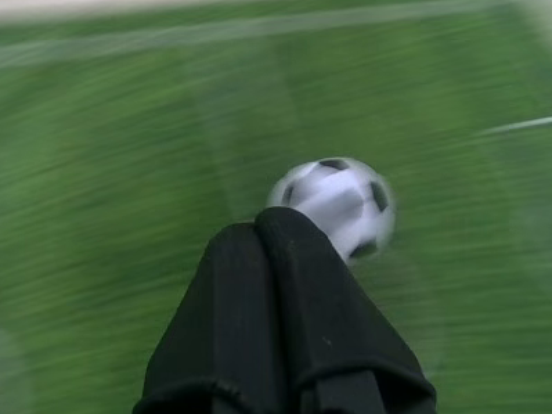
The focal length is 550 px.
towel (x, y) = Towel not visible
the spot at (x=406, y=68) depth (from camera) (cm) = 18.6
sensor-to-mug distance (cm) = No mug visible
